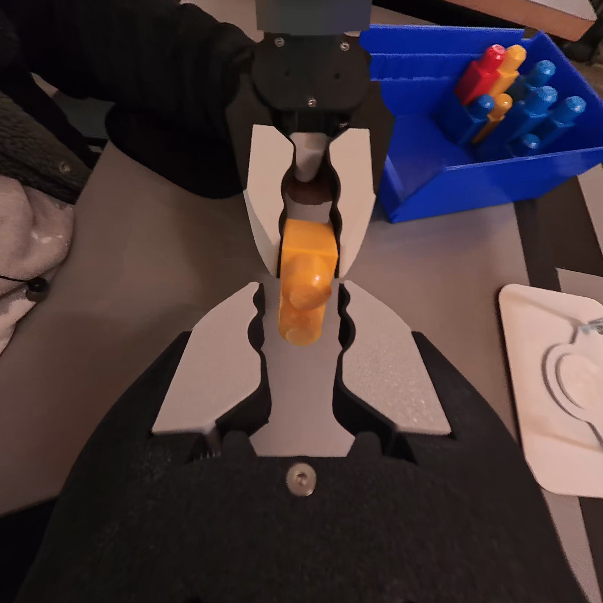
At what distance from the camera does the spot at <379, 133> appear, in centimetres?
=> 15.8 centimetres.
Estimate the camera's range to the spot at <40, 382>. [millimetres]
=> 217 millimetres.
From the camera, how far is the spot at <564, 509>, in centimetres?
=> 25.1 centimetres.
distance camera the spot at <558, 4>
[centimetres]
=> 48.7 centimetres.
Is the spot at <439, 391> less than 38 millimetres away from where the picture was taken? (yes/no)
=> No.
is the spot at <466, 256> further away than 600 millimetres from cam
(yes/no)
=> No.
